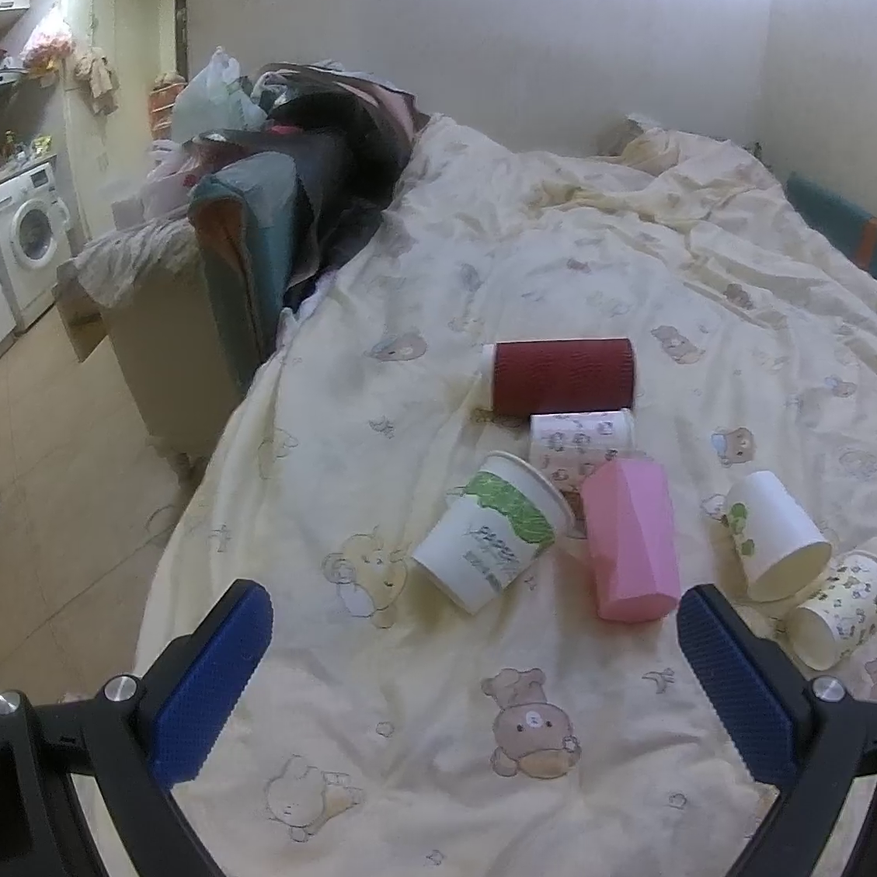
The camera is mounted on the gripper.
Prompt: In terms of the image's left and right, which way does the dark red ribbed cup located at (564, 376) go to reach the yellow cartoon cup located at (842, 607)?
Response: Right

Prompt: Would carrying the dark red ribbed cup located at (564, 376) to the yellow cartoon cup located at (842, 607) move it farther from the camera or closer to the camera?
Response: Closer

Prompt: Is the green-and-white paper cup located at (494, 546) narrower than a width of 4.7 centimetres? (yes/no)
Response: No

Prompt: In the image, should the dark red ribbed cup located at (564, 376) move up or down to reach the pink faceted cup located at (630, 548)?
Response: Down

Prompt: Imagine someone sliding the yellow cartoon cup located at (842, 607) over to the green-and-white paper cup located at (494, 546). Right or left, in the image?
Response: Left

Prompt: To end up at the pink faceted cup located at (630, 548), should the green-and-white paper cup located at (494, 546) be nudged left or right?
Response: Right

Prompt: When the yellow cartoon cup located at (842, 607) is moved to the small white printed cup located at (578, 434), does it go right or left in the photo?
Response: Left

Prompt: Quick one: in the image, is the green-and-white paper cup located at (494, 546) right of the plain white cup located at (777, 534) or left of it?
Response: Left

